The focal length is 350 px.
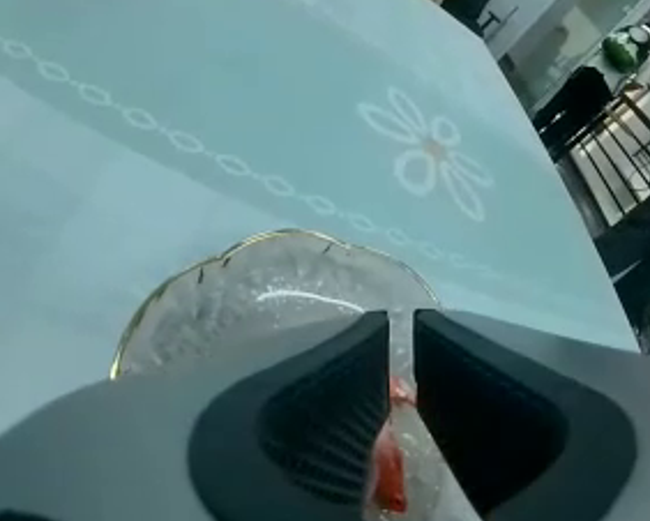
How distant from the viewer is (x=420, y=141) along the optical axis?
29.6cm

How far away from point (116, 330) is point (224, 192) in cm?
8.3

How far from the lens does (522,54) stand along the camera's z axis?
343.3 centimetres

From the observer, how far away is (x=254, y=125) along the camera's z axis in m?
0.21

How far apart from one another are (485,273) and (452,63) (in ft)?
1.31

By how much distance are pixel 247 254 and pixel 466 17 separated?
354.3 cm

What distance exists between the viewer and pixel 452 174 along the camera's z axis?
0.978ft

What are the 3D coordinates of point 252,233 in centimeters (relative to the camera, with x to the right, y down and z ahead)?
(-3.6, -1.2, 17.7)

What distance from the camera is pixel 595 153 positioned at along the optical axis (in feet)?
9.44

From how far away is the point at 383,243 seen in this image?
0.22 meters

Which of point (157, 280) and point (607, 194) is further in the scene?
point (607, 194)

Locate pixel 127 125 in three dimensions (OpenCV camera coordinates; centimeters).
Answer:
(-10.5, -6.3, 16.5)

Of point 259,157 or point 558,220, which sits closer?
point 259,157

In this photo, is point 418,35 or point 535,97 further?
point 535,97

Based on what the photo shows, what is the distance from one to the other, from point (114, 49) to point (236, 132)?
9.5 cm

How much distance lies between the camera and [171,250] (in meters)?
0.15

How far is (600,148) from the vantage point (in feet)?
9.27

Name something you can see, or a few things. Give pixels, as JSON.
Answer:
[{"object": "glass plate", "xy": [194, 291]}, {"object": "shrimp", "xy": [386, 471]}]
